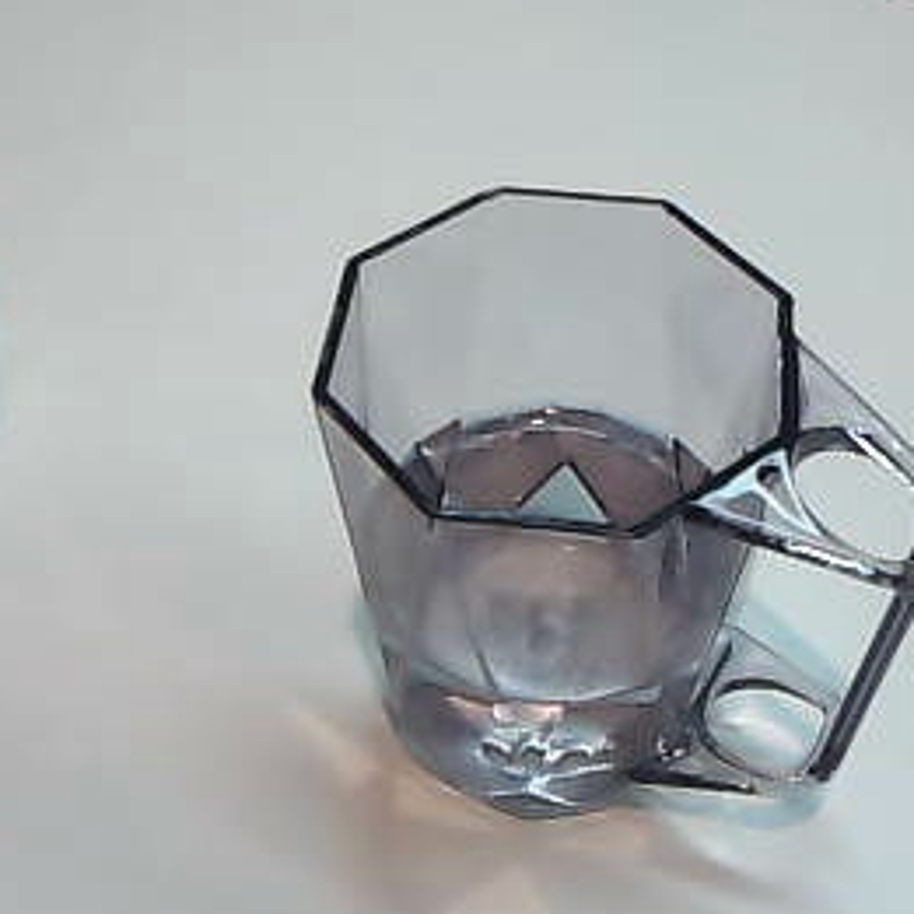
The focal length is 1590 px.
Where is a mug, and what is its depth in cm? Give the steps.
Position in the image: (572, 404)
Edge pixels: (570, 194), (708, 787)
Size in pixels = sqrt((708 - 570)**2 + (787 - 194)**2) = 609 px
Physical size ~ 11.9 cm
Distance from the camera = focal length * physical size / size in pixels = 1590 * 11.9 / 609 = 31.1 cm
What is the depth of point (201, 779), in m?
0.32
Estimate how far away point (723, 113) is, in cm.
46.2
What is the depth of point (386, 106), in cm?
46.4
